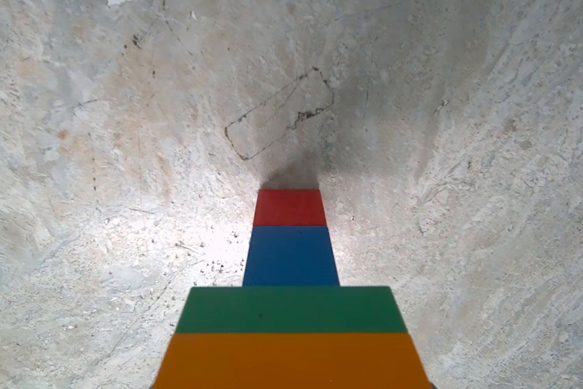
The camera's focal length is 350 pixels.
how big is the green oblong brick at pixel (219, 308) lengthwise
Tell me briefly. It measures roughly 6.2 cm.
